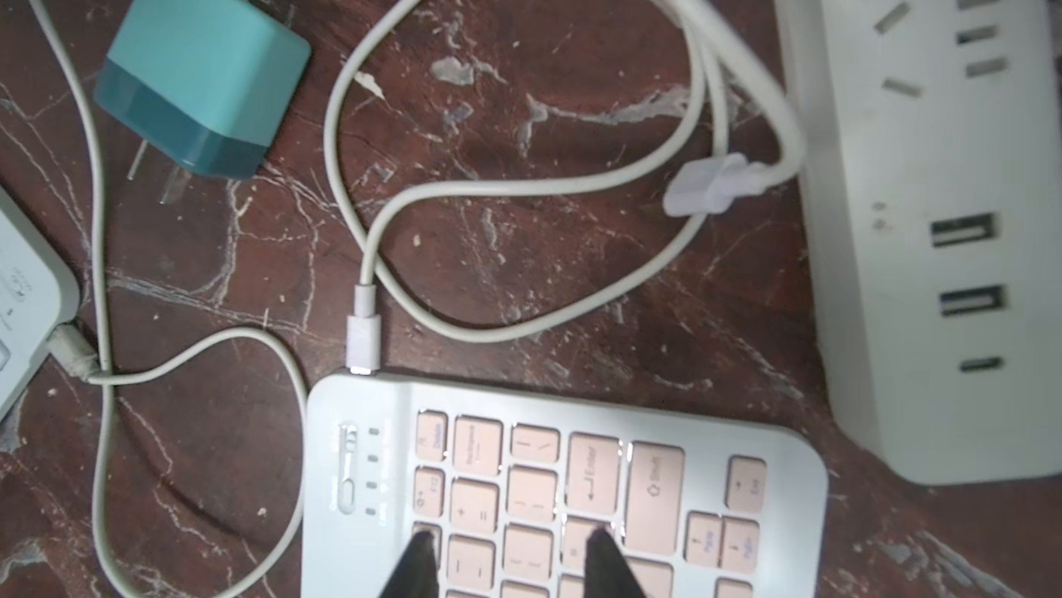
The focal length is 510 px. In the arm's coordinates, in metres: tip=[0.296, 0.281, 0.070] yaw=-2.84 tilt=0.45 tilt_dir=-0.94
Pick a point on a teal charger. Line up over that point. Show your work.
Teal charger: at (200, 74)
Spot straight below the gripper: (537, 449)
Error right in the picture: about -0.088 m
Error up in the picture: about 0.097 m
Picture right, in the arm's axes = (cos(yaw), sin(yaw)) = (cos(-2.84), sin(-2.84)) = (-0.955, -0.297)
Picture up, in the arm's axes = (-sin(yaw), cos(yaw)) = (0.297, -0.955)
Move = error right * picture right + error up * picture up = -0.088 * (-0.955, -0.297) + 0.097 * (0.297, -0.955) = (0.113, -0.066) m
New position = tip + move = (0.296, 0.281) + (0.113, -0.066) = (0.409, 0.215) m
Distance to move = sqrt(0.113^2 + (-0.066)^2) = 0.131 m
Lined up before moving (within 0.02 m)? 0.131 >= 0.02, so no
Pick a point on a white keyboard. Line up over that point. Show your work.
White keyboard: at (501, 470)
Spot straight below the gripper: (537, 449)
Error right in the picture: about -0.011 m
Error up in the picture: about -0.008 m
Picture right, in the arm's axes = (cos(yaw), sin(yaw)) = (cos(-2.84), sin(-2.84)) = (-0.955, -0.297)
Picture up, in the arm's axes = (-sin(yaw), cos(yaw)) = (0.297, -0.955)
Move = error right * picture right + error up * picture up = -0.011 * (-0.955, -0.297) + (-0.008) * (0.297, -0.955) = (0.008, 0.011) m
New position = tip + move = (0.296, 0.281) + (0.008, 0.011) = (0.304, 0.292) m
Distance to move = sqrt(0.008^2 + 0.011^2) = 0.014 m
Lined up before moving (within 0.02 m)? 0.014 < 0.02, so yes
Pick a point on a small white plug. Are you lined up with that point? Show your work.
Small white plug: at (692, 196)
Spot straight below the gripper: (537, 449)
Error right in the picture: about 0.038 m
Error up in the picture: about 0.066 m
Picture right, in the arm's axes = (cos(yaw), sin(yaw)) = (cos(-2.84), sin(-2.84)) = (-0.955, -0.297)
Picture up, in the arm's axes = (-sin(yaw), cos(yaw)) = (0.297, -0.955)
Move = error right * picture right + error up * picture up = 0.038 * (-0.955, -0.297) + 0.066 * (0.297, -0.955) = (-0.017, -0.074) m
New position = tip + move = (0.296, 0.281) + (-0.017, -0.074) = (0.279, 0.207) m
Distance to move = sqrt((-0.017)^2 + (-0.074)^2) = 0.076 m
Lined up (within 0.02 m)? 0.076 >= 0.02, so no
